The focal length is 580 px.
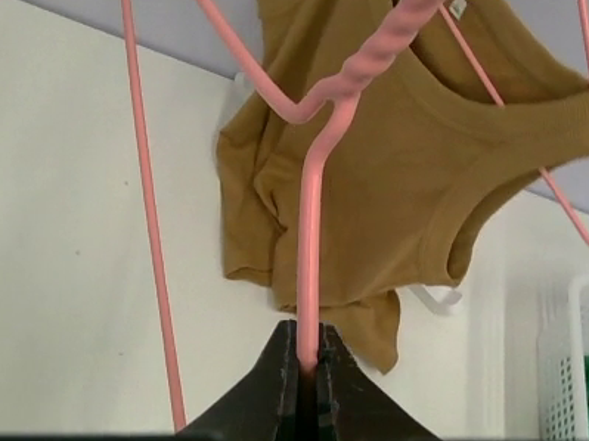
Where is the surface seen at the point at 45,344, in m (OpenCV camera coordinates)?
(-0.218, 0.109, 0.504)

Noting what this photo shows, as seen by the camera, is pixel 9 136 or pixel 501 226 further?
pixel 501 226

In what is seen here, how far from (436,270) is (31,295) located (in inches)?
14.09

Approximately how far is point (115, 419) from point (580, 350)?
44.5 cm

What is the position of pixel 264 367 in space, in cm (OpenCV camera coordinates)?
(-0.6, 2.9, 11.0)

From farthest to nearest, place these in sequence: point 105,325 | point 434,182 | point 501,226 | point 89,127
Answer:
1. point 501,226
2. point 89,127
3. point 105,325
4. point 434,182

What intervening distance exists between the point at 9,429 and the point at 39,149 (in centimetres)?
27.8

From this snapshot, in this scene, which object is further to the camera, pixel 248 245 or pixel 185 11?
pixel 185 11

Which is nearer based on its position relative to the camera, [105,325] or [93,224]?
[105,325]

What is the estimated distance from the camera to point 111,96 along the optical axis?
0.658 m

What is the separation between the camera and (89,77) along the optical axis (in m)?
0.663

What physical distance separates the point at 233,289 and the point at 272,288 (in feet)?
0.130

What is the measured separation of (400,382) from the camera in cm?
58.8

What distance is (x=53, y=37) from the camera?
676mm

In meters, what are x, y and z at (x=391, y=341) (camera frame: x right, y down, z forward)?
(0.102, 0.126, 0.588)

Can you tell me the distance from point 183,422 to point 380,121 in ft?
1.018

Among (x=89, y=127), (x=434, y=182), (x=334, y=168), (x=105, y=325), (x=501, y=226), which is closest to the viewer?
(x=434, y=182)

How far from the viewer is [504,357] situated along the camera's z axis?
0.644 metres

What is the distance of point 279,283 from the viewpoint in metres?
0.583

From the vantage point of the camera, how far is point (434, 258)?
0.461 meters

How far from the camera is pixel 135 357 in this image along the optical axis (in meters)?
0.521

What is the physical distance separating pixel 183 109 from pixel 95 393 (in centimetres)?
33.6

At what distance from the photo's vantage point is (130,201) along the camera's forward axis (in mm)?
600
